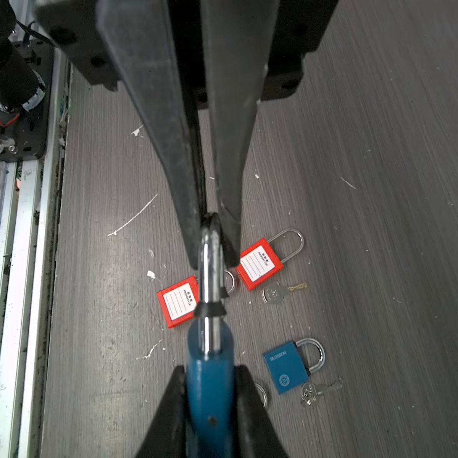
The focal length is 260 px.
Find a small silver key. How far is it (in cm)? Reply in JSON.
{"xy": [314, 390], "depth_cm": 26.6}
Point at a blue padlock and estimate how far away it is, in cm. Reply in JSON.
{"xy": [289, 373], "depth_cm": 25.9}
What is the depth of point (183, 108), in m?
0.077
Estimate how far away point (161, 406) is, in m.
0.073
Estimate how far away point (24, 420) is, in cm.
26.7
